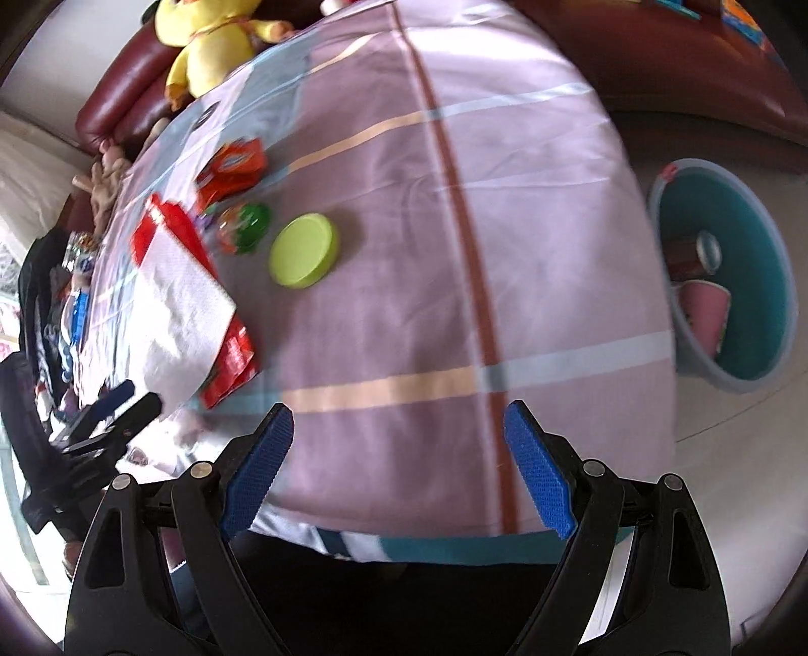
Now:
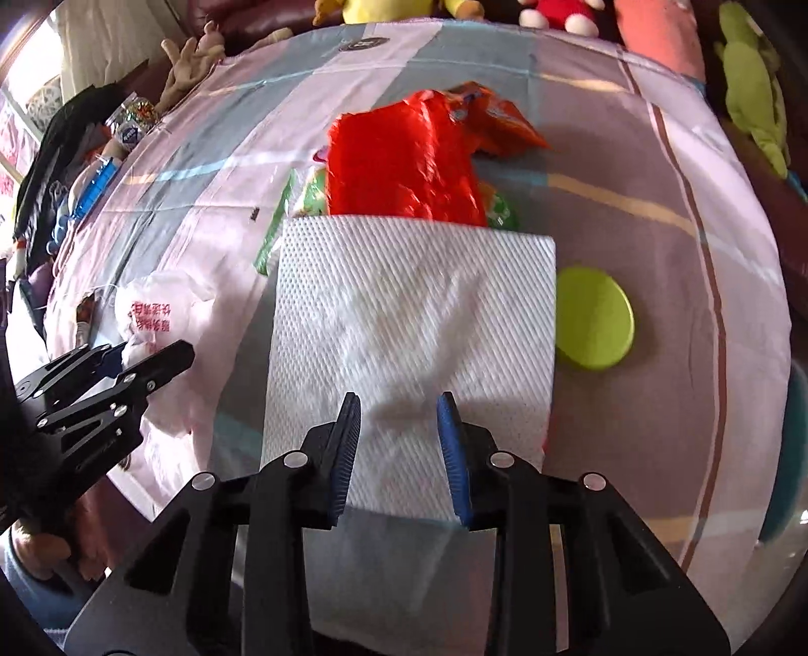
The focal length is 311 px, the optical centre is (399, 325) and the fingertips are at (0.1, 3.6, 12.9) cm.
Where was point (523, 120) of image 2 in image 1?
[256, 149]
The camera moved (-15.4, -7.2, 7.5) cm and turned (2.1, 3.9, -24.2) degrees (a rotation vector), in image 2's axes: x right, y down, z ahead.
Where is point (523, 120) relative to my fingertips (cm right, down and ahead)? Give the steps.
Same point in image 1: (256, 149)
Lens distortion: too large to triangulate
Estimated depth ≈ 17.1 cm
Right of the camera ≈ 8.8 cm
Down from the camera ≈ -14.5 cm
From the fingertips = (right, down, depth) - fingertips = (8.8, -14.5, 17.1) - (0.1, 3.6, 12.9) = (8.7, -18.1, 4.2) cm
Is that point where the fingertips would close? no
